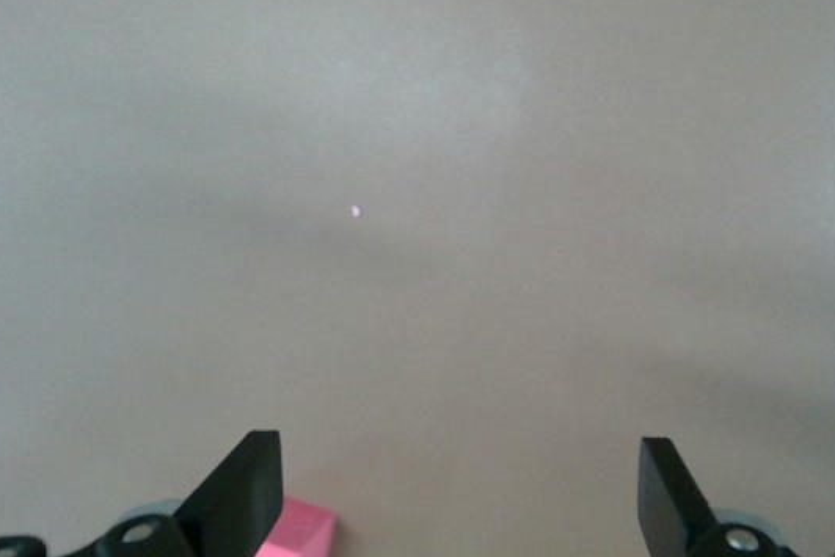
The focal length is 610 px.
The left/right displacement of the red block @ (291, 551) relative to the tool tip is 6 inches left.
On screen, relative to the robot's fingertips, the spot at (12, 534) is lower.
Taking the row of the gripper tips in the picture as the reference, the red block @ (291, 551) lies below it.
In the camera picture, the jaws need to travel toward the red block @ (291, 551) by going down.
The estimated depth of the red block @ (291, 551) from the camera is 18 inches.
